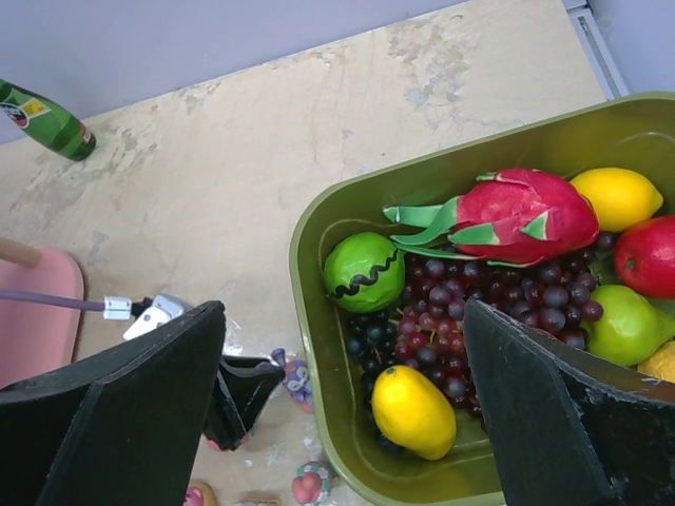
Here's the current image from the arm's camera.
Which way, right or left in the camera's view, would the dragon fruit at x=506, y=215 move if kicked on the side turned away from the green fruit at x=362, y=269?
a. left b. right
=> a
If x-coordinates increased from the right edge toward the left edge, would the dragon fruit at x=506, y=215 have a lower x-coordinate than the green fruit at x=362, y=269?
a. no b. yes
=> b
